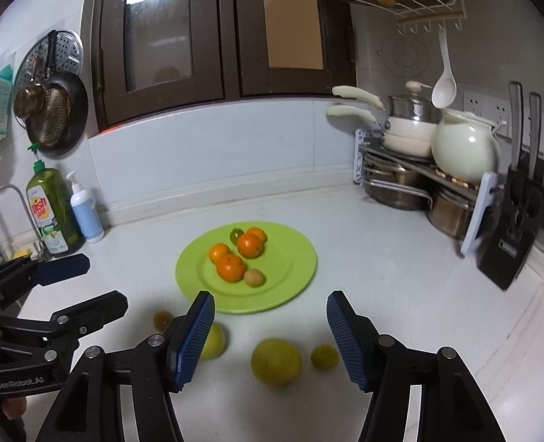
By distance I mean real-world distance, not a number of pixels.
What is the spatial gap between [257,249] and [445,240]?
38.8 centimetres

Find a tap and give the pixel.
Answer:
[30,217]

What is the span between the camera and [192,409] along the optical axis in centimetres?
16.3

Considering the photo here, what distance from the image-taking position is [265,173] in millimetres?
600

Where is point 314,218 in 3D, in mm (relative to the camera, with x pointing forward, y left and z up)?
(493, -91, 5)

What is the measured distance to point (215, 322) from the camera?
270 mm

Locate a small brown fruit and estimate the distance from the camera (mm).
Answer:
(254, 277), 308 mm

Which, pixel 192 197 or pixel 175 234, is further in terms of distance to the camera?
pixel 192 197

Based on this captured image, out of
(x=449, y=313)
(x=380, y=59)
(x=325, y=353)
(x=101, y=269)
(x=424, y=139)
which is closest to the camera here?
(x=325, y=353)

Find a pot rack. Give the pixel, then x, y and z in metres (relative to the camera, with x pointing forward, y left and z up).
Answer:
(409,162), at (0.432, -0.299, 0.131)

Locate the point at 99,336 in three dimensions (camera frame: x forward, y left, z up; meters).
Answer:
(0.231, 0.249, -0.161)

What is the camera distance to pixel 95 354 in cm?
5.5

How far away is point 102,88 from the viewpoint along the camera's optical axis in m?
0.42

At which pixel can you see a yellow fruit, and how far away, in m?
(276, 362), 0.177 m

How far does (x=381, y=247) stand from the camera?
38.6 cm

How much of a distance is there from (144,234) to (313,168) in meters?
0.47

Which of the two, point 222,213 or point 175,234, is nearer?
point 175,234

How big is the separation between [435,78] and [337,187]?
432mm

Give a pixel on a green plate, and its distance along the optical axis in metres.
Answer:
(297, 271), 0.328 metres

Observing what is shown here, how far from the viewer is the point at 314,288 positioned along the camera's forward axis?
31.4 cm

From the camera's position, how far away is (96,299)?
0.10 metres

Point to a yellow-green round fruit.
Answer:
[213, 341]

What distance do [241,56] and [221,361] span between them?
653 mm
